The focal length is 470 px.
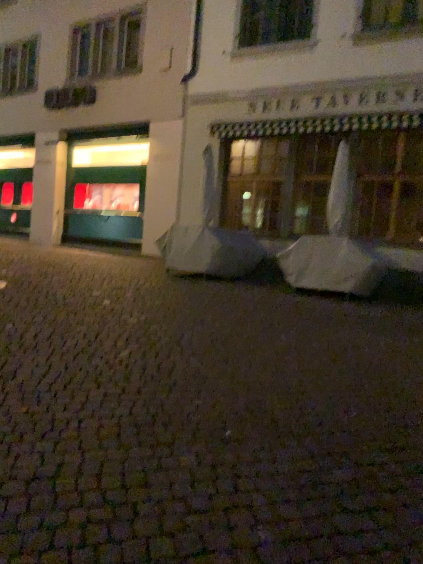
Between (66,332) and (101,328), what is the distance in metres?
0.32

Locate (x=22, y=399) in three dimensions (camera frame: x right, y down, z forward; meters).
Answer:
(-1.17, 0.76, 2.91)

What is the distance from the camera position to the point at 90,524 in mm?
1821

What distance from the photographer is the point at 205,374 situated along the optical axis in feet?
11.3

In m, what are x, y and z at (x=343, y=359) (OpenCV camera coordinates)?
(1.11, 0.69, 3.91)

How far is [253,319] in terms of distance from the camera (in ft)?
15.2

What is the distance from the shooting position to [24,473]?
2.14m

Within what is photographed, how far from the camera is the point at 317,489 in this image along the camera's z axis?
2209mm

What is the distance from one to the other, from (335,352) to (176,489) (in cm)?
225

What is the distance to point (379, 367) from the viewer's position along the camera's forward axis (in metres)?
3.81

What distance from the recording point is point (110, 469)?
2.25 meters

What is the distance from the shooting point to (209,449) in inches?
99.3

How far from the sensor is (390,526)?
1.92 metres

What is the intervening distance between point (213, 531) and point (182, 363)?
1.80 metres

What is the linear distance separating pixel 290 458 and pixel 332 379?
119cm

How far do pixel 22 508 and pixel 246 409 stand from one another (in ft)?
4.94

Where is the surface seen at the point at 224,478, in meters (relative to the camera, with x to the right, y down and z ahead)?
(0.07, 0.98, 2.26)
